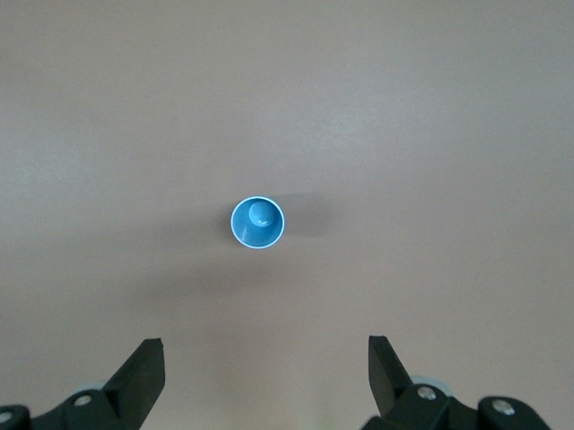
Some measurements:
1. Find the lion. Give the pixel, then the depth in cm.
not in frame
